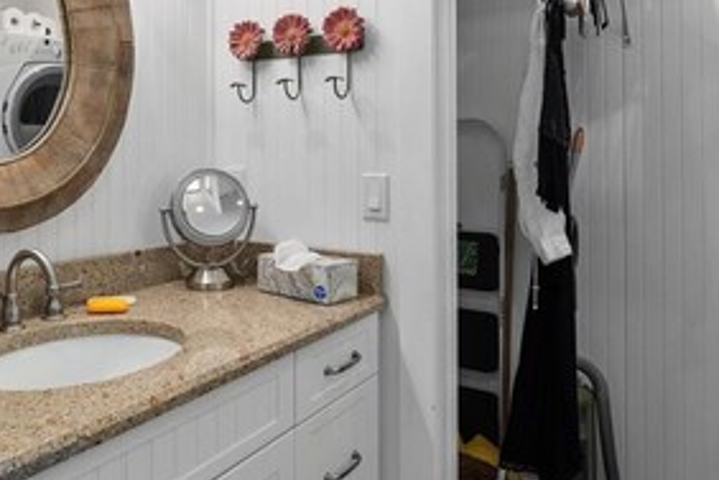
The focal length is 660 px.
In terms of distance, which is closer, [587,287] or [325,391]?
[325,391]

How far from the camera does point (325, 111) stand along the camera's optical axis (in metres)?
1.85

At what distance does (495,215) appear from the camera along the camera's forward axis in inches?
97.2

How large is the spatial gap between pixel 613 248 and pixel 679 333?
31 cm

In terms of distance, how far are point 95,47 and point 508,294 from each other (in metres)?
1.64

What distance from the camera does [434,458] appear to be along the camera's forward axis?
5.97 feet

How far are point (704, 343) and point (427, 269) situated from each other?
1.04m

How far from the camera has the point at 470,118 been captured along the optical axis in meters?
2.44

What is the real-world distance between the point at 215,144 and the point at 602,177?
4.22 ft

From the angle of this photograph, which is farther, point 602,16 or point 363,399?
point 602,16

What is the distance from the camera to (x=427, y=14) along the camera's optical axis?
5.47 ft

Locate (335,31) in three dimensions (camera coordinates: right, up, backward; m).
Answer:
(-0.07, 0.57, -1.75)

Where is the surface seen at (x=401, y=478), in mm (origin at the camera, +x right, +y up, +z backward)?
(90, -606, -1856)

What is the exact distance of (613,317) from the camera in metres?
2.38

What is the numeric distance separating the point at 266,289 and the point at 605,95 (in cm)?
131

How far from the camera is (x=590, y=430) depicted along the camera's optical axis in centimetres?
233

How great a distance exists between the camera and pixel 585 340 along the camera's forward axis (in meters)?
2.43

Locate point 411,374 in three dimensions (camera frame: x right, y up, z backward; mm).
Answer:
(119, -334, -1815)

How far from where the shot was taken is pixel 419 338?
1791 mm

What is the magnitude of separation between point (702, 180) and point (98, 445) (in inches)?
76.6

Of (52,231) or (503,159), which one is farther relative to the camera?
(503,159)
